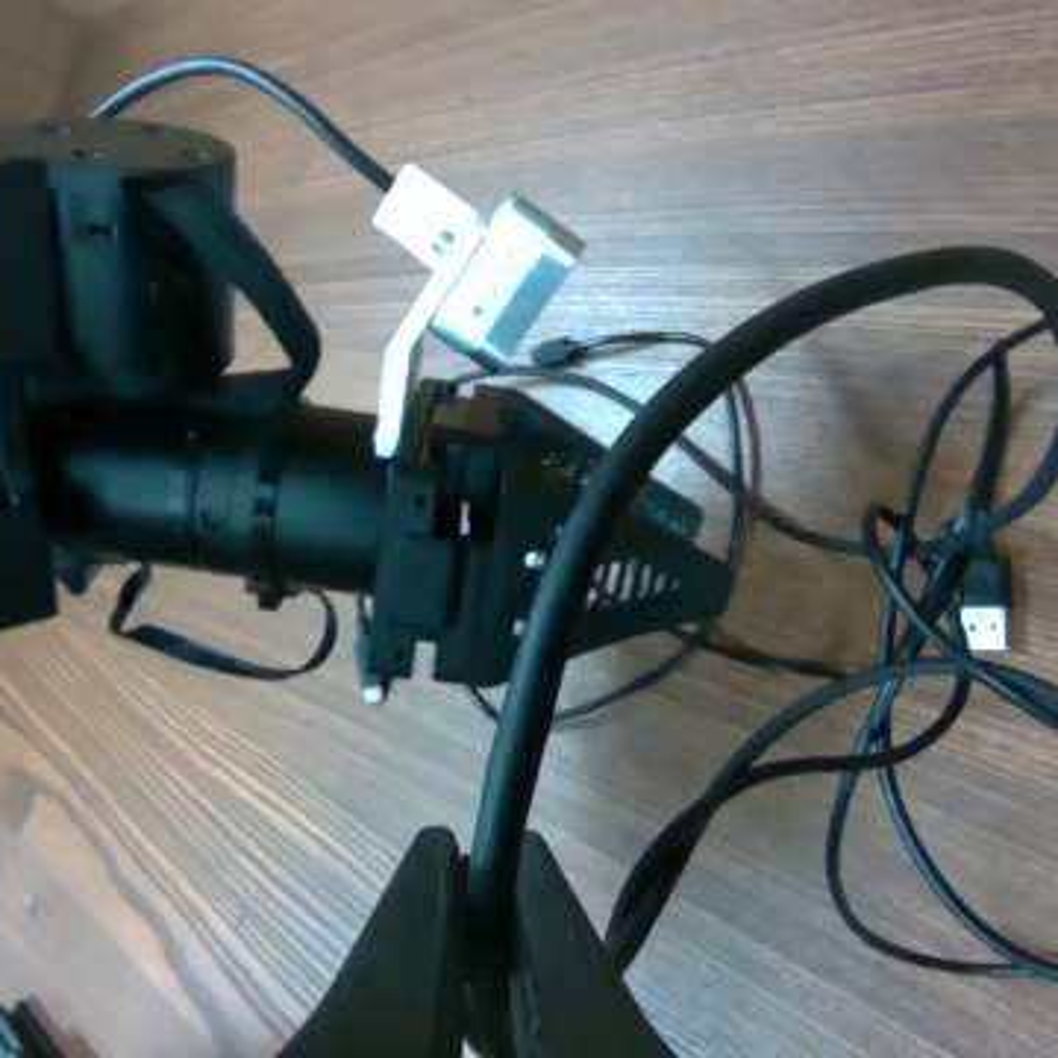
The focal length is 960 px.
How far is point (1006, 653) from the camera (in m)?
0.284
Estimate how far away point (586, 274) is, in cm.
42.2
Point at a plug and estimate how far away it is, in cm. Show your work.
Location: (985, 574)
Opposite edges: (983, 651), (990, 551)
Apparent size = √((990 − 983)² + (651 − 551)²) = 100 px
Real size ≈ 3.0 cm
Distance from the camera = focal length × real size / apparent size = 960 × 3.0 / 100 = 28.8 cm
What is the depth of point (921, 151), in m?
0.331
